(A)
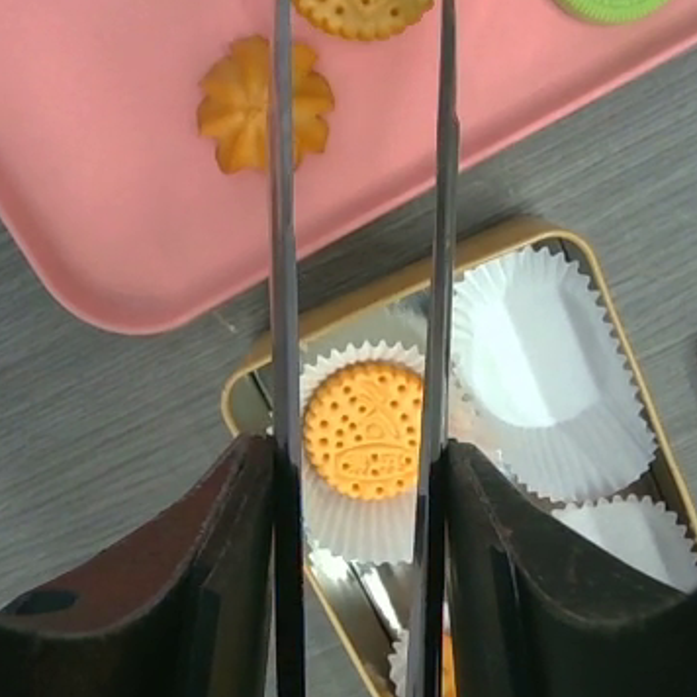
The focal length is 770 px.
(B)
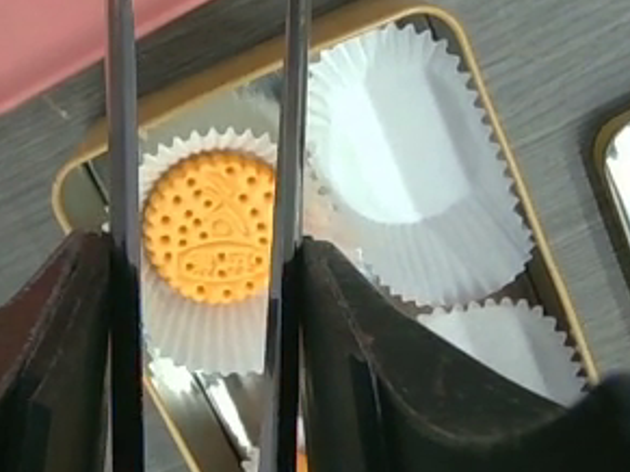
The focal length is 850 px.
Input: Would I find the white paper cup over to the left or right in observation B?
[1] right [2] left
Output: [1] right
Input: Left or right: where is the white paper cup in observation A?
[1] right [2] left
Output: [1] right
